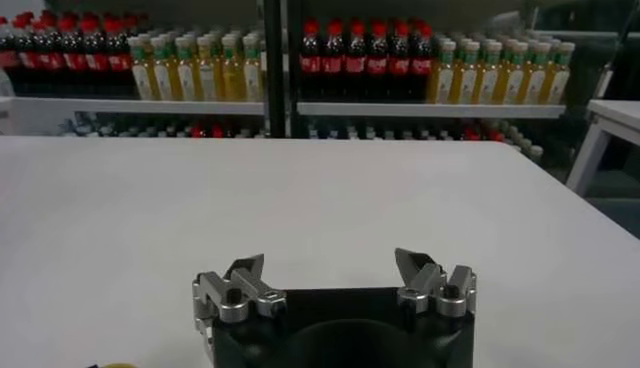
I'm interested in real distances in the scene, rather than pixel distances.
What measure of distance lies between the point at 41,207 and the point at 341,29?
89.8 cm

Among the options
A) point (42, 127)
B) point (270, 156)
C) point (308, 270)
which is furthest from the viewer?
point (42, 127)

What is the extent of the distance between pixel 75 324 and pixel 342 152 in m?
0.43

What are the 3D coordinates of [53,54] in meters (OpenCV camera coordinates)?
(-0.856, -0.422, 1.042)

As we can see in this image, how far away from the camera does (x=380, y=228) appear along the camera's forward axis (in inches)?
15.77

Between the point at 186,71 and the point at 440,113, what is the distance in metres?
0.84

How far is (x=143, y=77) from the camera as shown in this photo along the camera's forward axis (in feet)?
3.51

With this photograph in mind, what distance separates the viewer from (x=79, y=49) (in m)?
1.04

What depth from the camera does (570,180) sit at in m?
1.00

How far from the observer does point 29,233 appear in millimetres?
379

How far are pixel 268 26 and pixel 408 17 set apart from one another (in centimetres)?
62.1

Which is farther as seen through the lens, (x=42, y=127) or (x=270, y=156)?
(x=42, y=127)

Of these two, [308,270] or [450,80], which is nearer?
[308,270]

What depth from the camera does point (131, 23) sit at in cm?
110.4

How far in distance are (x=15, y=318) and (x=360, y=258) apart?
0.31m

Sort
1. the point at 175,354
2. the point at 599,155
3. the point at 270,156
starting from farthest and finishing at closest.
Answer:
the point at 599,155
the point at 270,156
the point at 175,354

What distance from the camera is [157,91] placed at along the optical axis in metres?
1.10

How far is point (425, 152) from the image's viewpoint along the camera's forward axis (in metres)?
0.59

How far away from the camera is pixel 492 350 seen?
0.863 feet

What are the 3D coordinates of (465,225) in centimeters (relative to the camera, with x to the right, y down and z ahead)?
(17.5, 4.6, 40.7)

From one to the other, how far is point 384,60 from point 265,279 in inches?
35.45

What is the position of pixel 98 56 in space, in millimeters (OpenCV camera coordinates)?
(-715, -417, 1044)
